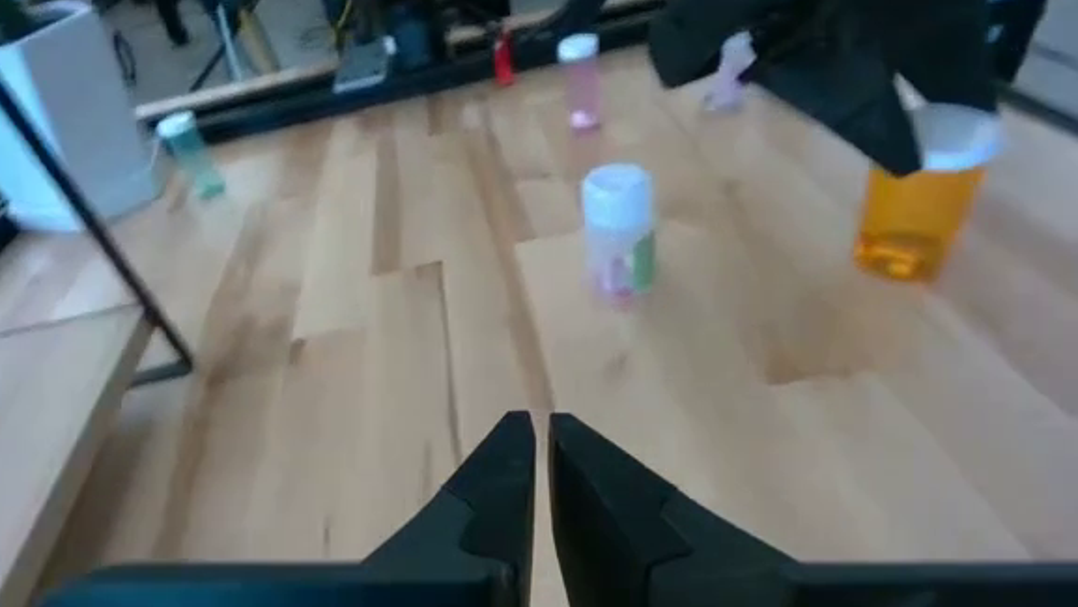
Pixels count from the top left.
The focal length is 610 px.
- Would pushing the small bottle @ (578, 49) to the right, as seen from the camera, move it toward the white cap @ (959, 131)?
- yes
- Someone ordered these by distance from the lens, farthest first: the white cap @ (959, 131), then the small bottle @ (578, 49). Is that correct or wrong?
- wrong
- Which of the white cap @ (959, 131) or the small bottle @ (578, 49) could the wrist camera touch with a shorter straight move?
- the white cap
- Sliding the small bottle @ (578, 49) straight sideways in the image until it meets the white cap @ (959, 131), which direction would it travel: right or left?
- right
